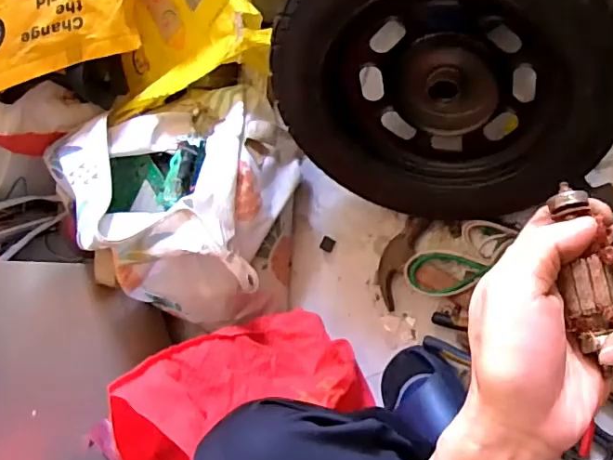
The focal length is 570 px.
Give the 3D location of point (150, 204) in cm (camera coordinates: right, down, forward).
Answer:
(-22.4, -3.8, 78.5)

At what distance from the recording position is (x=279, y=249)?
0.779m

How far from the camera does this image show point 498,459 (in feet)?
0.807

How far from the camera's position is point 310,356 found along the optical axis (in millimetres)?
734

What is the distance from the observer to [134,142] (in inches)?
31.29

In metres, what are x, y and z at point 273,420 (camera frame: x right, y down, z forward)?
(-0.026, 0.116, 0.350)

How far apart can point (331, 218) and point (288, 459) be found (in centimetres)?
51.6

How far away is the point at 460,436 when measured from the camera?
0.831 feet

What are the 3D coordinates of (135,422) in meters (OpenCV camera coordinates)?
(-0.182, 0.174, 0.529)

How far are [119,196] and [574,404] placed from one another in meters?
0.773

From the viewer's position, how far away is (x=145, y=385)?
0.486 meters

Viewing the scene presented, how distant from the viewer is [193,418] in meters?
0.506

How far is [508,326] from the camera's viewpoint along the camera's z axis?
0.238 m

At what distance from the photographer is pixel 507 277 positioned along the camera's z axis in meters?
0.250
